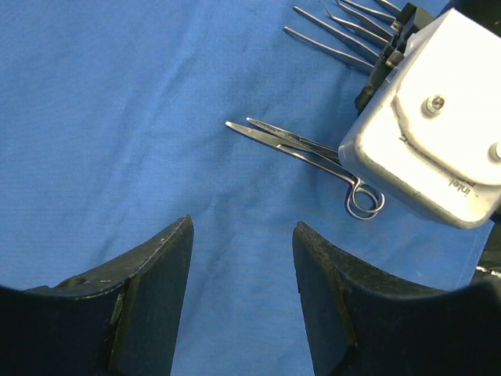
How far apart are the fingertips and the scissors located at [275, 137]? 10.9 cm
